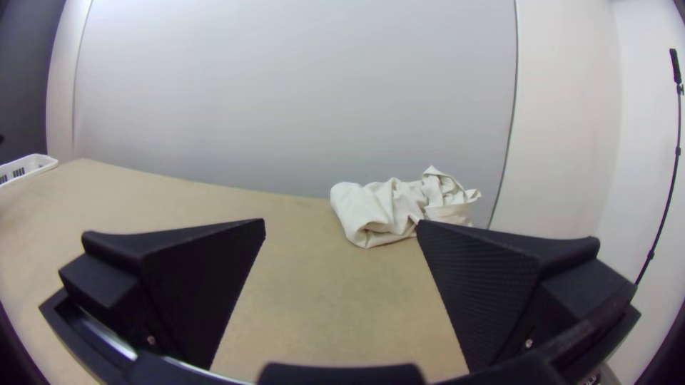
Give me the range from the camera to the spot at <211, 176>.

26.5 in

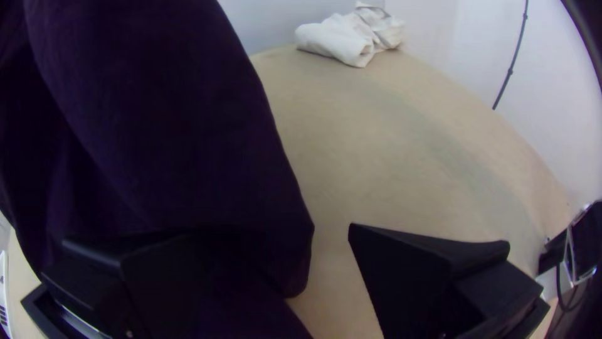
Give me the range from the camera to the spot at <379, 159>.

8.9 in

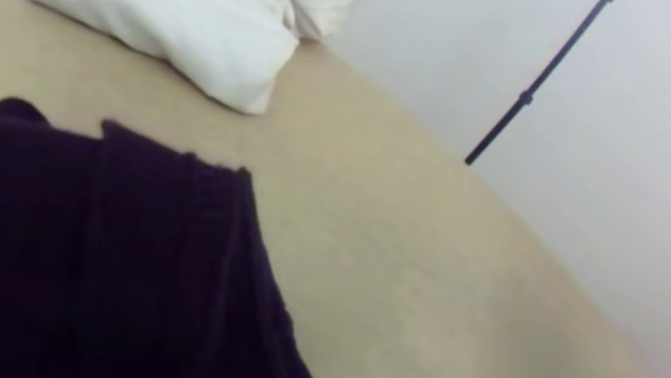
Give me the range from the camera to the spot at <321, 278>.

8.9 in

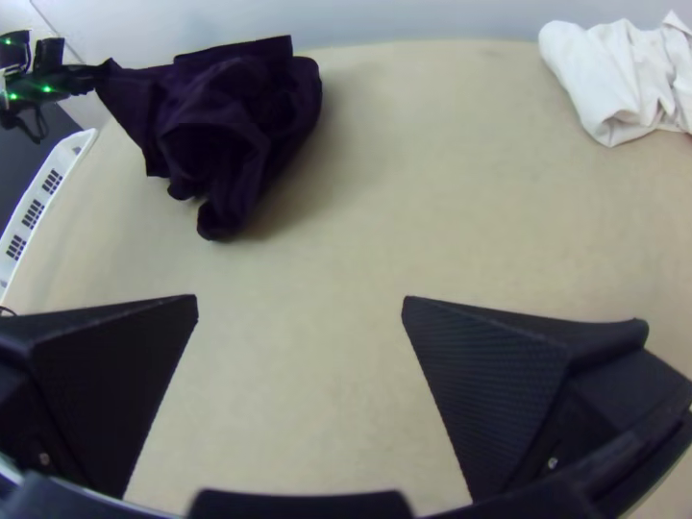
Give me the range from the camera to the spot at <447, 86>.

13.4 in

